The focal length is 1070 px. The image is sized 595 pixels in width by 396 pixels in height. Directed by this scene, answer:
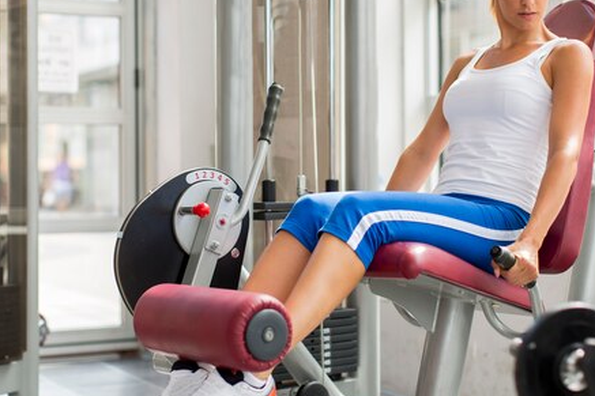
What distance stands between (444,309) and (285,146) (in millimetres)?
1013

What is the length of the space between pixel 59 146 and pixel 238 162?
93.2 inches

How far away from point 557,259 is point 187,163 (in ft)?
8.79

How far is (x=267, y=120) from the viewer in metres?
2.56

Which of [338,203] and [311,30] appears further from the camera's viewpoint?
[311,30]

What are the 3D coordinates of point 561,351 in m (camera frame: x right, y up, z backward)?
(0.34, -0.20, -1.38)

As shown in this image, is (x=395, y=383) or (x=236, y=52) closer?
(x=236, y=52)

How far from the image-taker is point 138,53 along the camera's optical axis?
5097mm

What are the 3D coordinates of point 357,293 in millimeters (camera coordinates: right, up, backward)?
(177, -282, -3175)

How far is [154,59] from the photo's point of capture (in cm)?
505

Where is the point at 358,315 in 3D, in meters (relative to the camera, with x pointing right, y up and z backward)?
(0.18, -0.35, -3.17)

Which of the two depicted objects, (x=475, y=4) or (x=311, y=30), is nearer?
(x=311, y=30)

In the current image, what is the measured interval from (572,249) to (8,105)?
203 centimetres

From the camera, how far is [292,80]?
10.3 ft

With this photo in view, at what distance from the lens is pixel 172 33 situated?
4827mm

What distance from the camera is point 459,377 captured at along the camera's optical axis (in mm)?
2281

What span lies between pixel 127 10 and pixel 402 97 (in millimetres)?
1564

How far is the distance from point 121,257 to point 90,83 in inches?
107

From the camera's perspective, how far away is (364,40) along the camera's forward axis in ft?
10.5

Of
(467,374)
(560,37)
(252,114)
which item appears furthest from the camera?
(467,374)

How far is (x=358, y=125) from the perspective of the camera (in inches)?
126

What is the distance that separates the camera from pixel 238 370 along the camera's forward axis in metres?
2.00

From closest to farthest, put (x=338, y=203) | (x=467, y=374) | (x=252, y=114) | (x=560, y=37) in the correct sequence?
(x=338, y=203) → (x=560, y=37) → (x=252, y=114) → (x=467, y=374)
